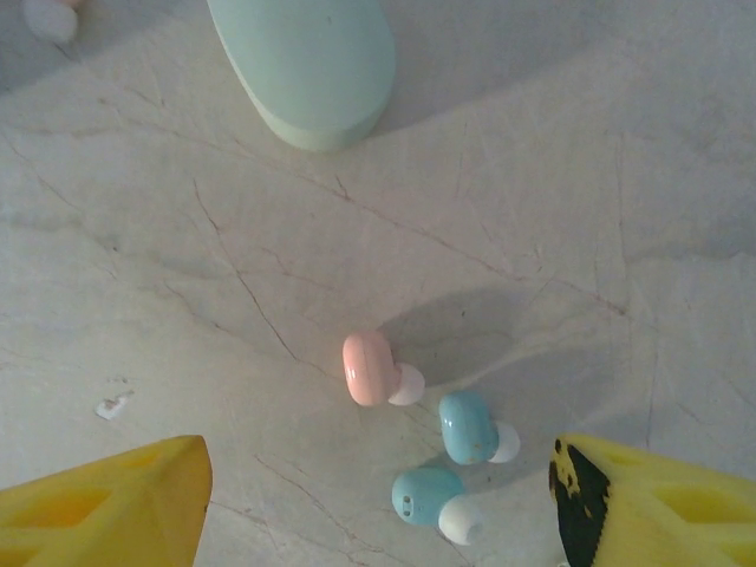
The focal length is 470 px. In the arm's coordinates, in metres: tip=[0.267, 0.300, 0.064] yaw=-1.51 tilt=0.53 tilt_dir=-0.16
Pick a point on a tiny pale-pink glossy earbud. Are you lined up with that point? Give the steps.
Tiny pale-pink glossy earbud: pixel (376, 380)
Where the gripper would land: (358, 410)
Offset right in the image ≈ 0.005 m
Offset up in the image ≈ 0.010 m
Image right, in the arm's axes = (cos(yaw), sin(yaw)) = (cos(-1.51), sin(-1.51)) = (0.061, -0.998)
Image up, in the arm's axes = (-sin(yaw), cos(yaw)) = (0.998, 0.061)
Move = offset right × image right + offset up × image up = 0.005 × (0.061, -0.998) + 0.010 × (0.998, 0.061) = (0.010, -0.004) m
New position = tip + move = (0.267, 0.300) + (0.010, -0.004) = (0.277, 0.296) m
Distance to move = √(0.010² + (-0.004)²) = 0.011 m
Lined up (within 0.02 m)? 0.011 < 0.02, so yes
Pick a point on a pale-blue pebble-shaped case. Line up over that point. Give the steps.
Pale-blue pebble-shaped case: pixel (313, 62)
Where the gripper would land: (358, 410)
Offset right in the image ≈ -0.012 m
Offset up in the image ≈ 0.092 m
Image right, in the arm's axes = (cos(yaw), sin(yaw)) = (cos(-1.51), sin(-1.51)) = (0.061, -0.998)
Image up, in the arm's axes = (-sin(yaw), cos(yaw)) = (0.998, 0.061)
Move = offset right × image right + offset up × image up = -0.012 × (0.061, -0.998) + 0.092 × (0.998, 0.061) = (0.091, 0.018) m
New position = tip + move = (0.267, 0.300) + (0.091, 0.018) = (0.358, 0.318) m
Distance to move = √(0.091² + 0.018²) = 0.093 m
Already lined up (within 0.02 m)? 0.093 ≥ 0.02, so no
